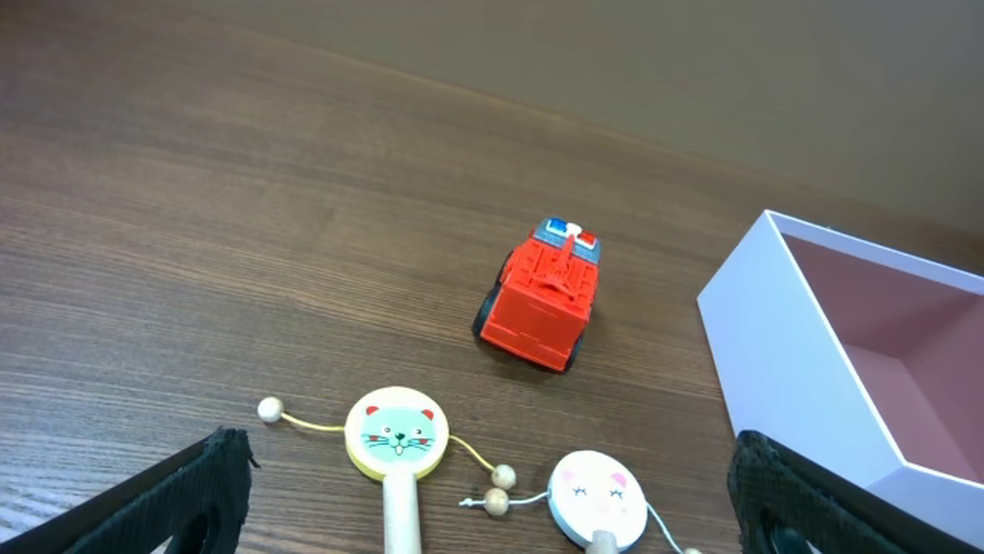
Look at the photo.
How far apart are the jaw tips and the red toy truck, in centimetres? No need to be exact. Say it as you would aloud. Seventeen centimetres
